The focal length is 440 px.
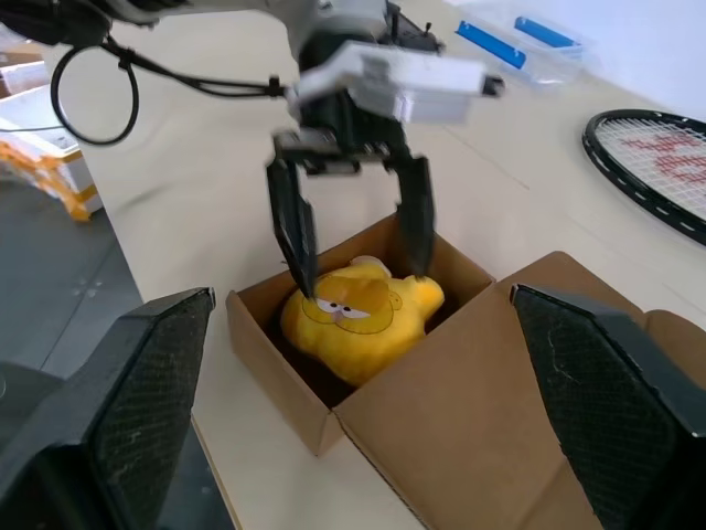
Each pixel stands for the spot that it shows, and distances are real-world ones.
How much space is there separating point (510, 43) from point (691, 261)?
1.410 feet

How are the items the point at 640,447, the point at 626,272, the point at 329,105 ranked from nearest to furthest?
the point at 640,447 < the point at 329,105 < the point at 626,272

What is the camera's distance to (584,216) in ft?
1.42

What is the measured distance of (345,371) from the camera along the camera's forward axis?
0.23 metres

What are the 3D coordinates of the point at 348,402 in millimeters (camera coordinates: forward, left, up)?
(192, -2, -61)

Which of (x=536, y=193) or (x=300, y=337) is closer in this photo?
(x=300, y=337)

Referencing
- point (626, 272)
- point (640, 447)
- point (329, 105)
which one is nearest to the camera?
point (640, 447)

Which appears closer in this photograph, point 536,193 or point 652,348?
point 652,348

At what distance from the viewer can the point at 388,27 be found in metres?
0.22

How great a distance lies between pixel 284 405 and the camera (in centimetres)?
24.2

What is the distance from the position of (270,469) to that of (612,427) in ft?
0.66

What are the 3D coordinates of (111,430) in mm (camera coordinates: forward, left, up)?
(57, 31, -22)

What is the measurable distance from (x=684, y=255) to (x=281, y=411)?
40.4 centimetres

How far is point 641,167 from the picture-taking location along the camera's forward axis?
505 mm

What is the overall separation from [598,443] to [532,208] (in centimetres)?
40.2

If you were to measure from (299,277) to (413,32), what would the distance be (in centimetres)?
14.1

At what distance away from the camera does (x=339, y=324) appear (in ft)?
0.78

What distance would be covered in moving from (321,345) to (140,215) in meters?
0.23

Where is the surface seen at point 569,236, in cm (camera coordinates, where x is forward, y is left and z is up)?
(40.9, -21.5, 2.6)

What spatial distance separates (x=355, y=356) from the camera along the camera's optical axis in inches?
8.97

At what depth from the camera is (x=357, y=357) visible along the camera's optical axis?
0.746 feet

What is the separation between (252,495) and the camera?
0.22m

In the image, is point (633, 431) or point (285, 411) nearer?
point (633, 431)
